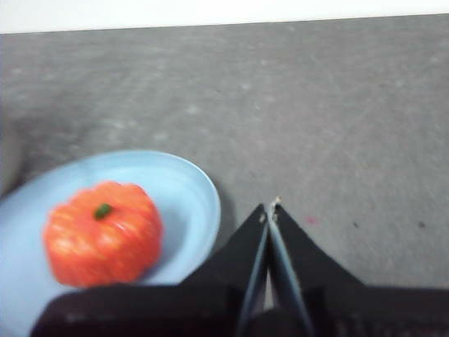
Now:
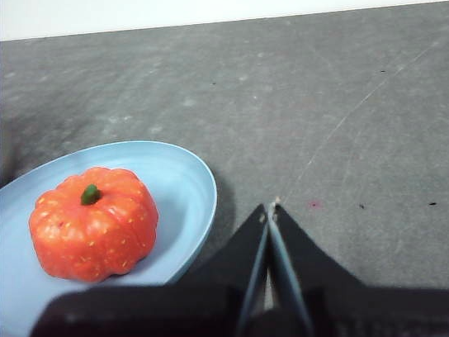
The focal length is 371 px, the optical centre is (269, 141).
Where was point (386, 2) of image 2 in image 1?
[389, 12]
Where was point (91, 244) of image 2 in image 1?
[100, 257]
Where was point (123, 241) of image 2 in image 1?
[130, 255]
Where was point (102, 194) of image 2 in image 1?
[113, 210]
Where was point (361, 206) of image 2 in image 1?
[355, 225]
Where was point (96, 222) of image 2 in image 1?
[106, 237]
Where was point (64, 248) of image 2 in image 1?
[75, 260]
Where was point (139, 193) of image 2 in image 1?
[147, 209]
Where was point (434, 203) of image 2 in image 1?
[423, 225]
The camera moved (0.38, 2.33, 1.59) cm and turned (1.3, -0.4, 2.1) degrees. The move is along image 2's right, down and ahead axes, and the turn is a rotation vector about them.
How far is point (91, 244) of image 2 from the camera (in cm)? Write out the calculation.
In image 1: (100, 257)
Lens distortion: small
Without the rotation = (100, 257) rotated by (-1.3, 0.4, -2.1) degrees = (106, 272)
Parallax in y = 272 − 244 = 28 px
Pixels from centre = 272 − 141 = 131 px
Depth = (focal length × move down − pixels from centre × move ahead) / parallax = (371 × 2.33 − 131 × 1.59) / 28 = (864.43 − 208.29) / 28 = 656.14 / 28 = 23.4 cm
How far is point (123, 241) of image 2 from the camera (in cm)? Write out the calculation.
In image 1: (130, 255)
Lens distortion: small
Without the rotation = (130, 255) rotated by (-1.3, 0.4, -2.1) degrees = (136, 269)
Parallax in y = 269 − 241 = 28 px
Pixels from centre = 269 − 141 = 128 px
Depth = (focal length × move down − pixels from centre × move ahead) / parallax = (371 × 2.33 − 128 × 1.59) / 28 = (864.43 − 203.52) / 28 = 660.91 / 28 = 23.6 cm
